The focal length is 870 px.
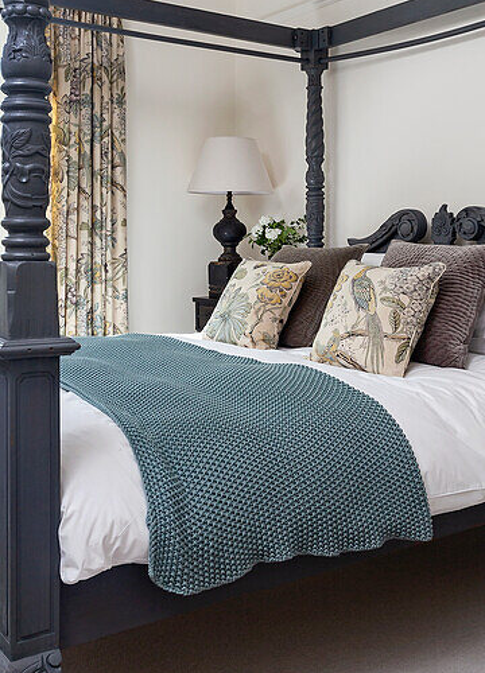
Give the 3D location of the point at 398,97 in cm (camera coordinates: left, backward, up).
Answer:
(-74, -401, 114)

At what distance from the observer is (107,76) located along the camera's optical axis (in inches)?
178

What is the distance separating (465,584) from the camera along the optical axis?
2.88m

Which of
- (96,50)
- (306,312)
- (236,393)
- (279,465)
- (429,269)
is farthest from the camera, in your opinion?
(96,50)

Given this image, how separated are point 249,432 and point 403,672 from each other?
2.68 ft

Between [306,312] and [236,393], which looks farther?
[306,312]

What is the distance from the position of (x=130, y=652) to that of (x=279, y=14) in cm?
353

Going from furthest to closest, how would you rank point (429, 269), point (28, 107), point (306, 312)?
point (306, 312) → point (429, 269) → point (28, 107)

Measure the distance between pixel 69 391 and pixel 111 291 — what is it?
2.37 meters

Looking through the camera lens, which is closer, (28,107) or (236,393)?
(28,107)

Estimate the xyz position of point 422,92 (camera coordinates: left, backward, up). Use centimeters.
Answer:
(-83, -387, 113)

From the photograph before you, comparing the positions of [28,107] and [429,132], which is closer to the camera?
[28,107]

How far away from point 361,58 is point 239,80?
3.59 feet

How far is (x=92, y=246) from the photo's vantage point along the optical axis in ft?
15.1

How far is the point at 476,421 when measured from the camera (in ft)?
7.73

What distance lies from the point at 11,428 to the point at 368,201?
2894 millimetres

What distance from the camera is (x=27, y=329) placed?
168 centimetres

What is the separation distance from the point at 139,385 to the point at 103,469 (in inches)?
23.3

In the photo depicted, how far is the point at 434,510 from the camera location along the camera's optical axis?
2251 millimetres

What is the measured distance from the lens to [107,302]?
4678 mm

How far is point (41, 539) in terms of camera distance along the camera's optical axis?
1.70 metres

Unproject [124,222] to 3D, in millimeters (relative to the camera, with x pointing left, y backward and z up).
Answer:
(631, -4687, 621)

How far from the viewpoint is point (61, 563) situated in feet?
5.68
